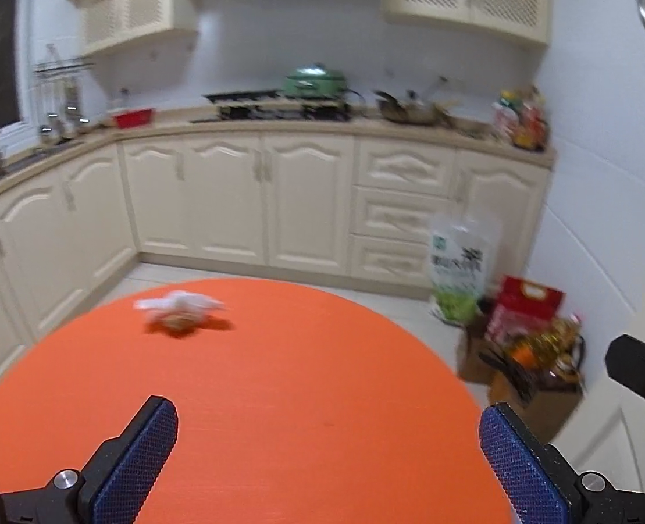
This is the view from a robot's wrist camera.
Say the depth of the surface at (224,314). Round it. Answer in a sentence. From the lens, the surface at (224,314) is about 0.4 meters away.
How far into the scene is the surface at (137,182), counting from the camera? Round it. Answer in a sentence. Looking through the camera, the surface at (137,182) is about 1.8 meters away.
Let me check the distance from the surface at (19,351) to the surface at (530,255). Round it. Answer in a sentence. The real-world distance between the surface at (19,351) and the surface at (530,255) is approximately 2.3 meters.
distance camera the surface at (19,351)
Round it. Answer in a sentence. The distance between the camera and the surface at (19,351) comes out to 1.2 meters.
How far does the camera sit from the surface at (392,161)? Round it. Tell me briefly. The surface at (392,161) sits 1.5 meters from the camera.
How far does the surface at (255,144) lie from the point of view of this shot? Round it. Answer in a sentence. The photo places the surface at (255,144) at a depth of 1.6 meters.
